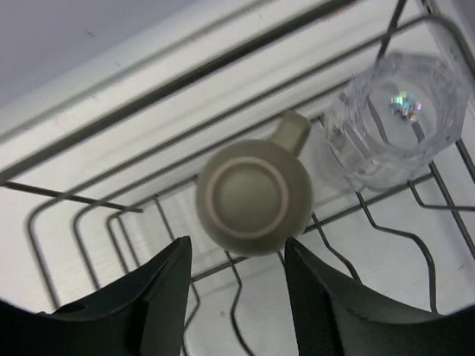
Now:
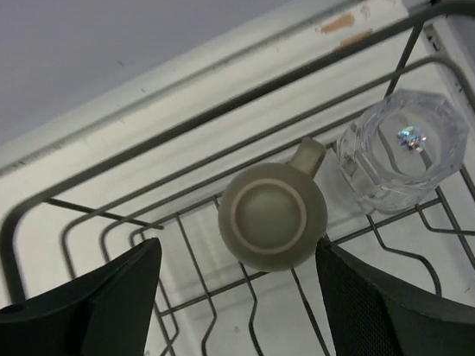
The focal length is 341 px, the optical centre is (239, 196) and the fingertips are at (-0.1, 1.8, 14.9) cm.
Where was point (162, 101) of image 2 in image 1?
[138, 75]
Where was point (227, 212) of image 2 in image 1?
[203, 195]
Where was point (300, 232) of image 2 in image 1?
[282, 214]
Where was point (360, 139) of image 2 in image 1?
[349, 109]
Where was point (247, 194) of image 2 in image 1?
[224, 175]
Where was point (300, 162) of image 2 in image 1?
[282, 137]
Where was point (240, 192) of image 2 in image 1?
[217, 172]
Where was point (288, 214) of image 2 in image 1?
[269, 195]
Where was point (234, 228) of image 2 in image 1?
[211, 212]
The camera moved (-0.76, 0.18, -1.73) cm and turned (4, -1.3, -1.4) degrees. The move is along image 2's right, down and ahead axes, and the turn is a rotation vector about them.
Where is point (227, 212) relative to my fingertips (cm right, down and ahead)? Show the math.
In image 1: (203, 195)
Lens distortion: small
With the camera's turn undone = (203, 195) rotated by (-4, 1.3, 1.4) degrees = (210, 218)
Shift in x = 210 − 227 = -17 px
Pixels from centre = 210 − 239 = -29 px
Depth = (focal length × move right − pixels from centre × move ahead) / shift = (341 × (-0.76) − (-29) × (-1.73)) / (-17) = (-259.16 − 50.17) / (-17) = -309.33 / (-17) = 18.2 cm
Right of the camera = (x − centre x) × depth / focal length = (227 − 239) × 18.2 / 341 = -0.6 cm
Down from the camera = (y − centre y) × depth / focal length = (212 − 196) × 18.2 / 341 = 0.9 cm
Offset = (right, down, depth) − fingertips = (-0.6, 0.9, 18.2) − (-0.1, 1.8, 14.9) = (-0.5, -0.9, 3.3) cm
Would the fingertips close on that exact spot? no
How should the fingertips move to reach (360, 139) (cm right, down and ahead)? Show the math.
In image 1: (349, 109)
Lens distortion: small
With the camera's turn undone = (349, 109) rotated by (-4, 1.3, 1.4) degrees = (358, 136)
Shift in y = 136 − 139 = -3 px, too small to triangulate
Estimated depth ≈ 16.2 cm
Right of the camera = (x − centre x) × depth / focal length = (360 − 239) × 16.2 / 341 = 5.7 cm
Down from the camera = (y − centre y) × depth / focal length = (139 − 196) × 16.2 / 341 = -2.7 cm
Offset = (right, down, depth) − fingertips = (5.7, -2.7, 16.2) − (-0.1, 1.8, 14.9) = (5.8, -4.5, 1.3) cm
Would the fingertips close on that exact spot? no
